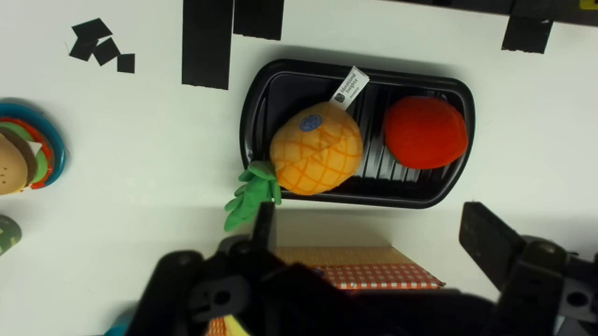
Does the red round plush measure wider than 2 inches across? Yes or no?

Yes.

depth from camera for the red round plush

Approx. 13.1 inches.

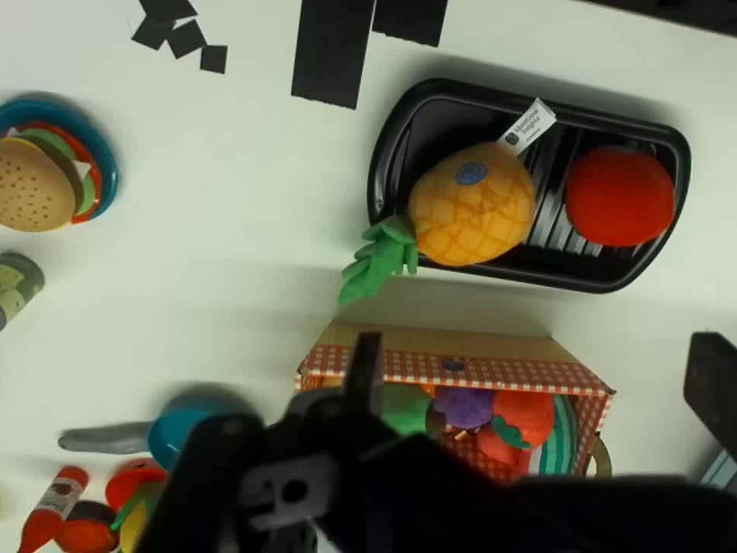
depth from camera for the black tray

Approx. 19.7 inches.

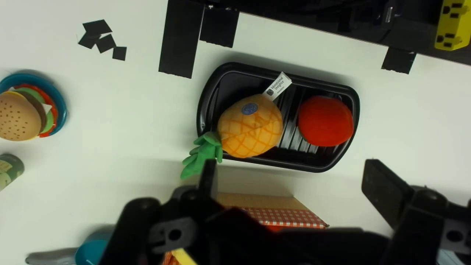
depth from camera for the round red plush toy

Approx. 15.2 inches.

